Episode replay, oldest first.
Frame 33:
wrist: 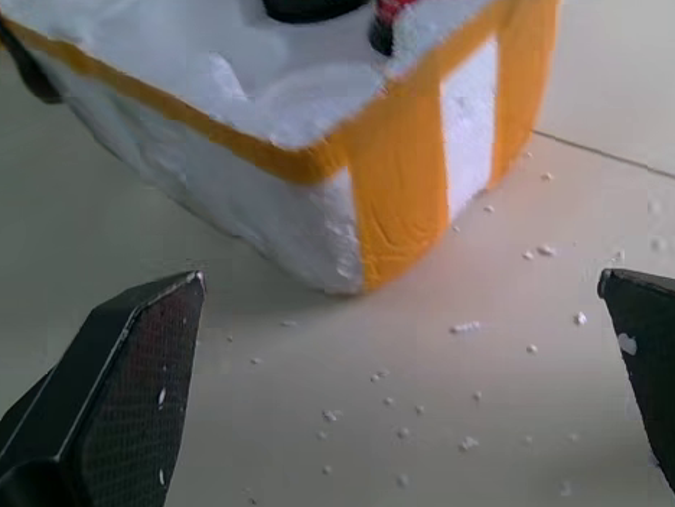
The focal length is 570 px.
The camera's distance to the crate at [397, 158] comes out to 0.207 metres.
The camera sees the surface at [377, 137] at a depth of 0.192 metres.
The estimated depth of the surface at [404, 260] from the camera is 0.251 metres.
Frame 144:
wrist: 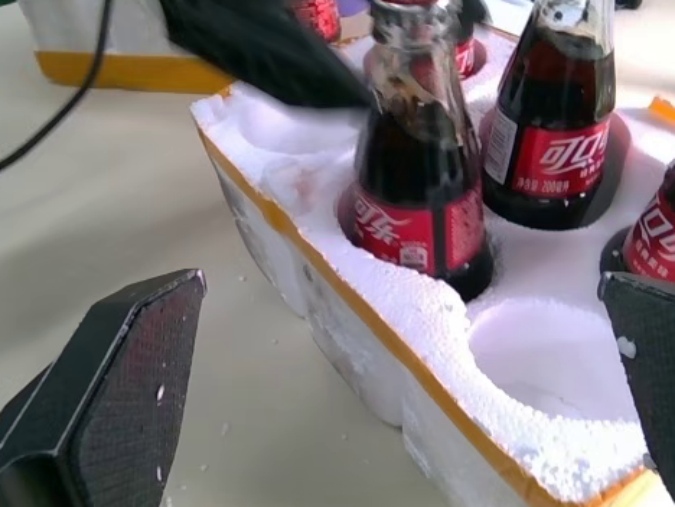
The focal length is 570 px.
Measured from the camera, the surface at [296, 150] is 0.300 metres away.
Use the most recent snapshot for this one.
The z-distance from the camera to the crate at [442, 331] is 0.188 metres.
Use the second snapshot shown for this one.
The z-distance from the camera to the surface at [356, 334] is 0.225 metres.
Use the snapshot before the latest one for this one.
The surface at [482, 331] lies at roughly 0.234 metres from the camera.
